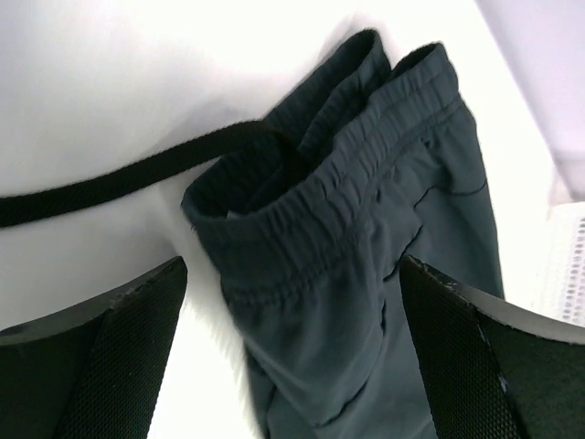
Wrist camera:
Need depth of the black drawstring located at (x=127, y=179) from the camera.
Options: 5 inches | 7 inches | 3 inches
5 inches
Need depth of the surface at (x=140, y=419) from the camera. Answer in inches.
4 inches
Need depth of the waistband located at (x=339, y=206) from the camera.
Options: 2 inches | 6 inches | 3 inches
6 inches
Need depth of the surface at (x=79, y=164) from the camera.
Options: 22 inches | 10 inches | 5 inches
5 inches
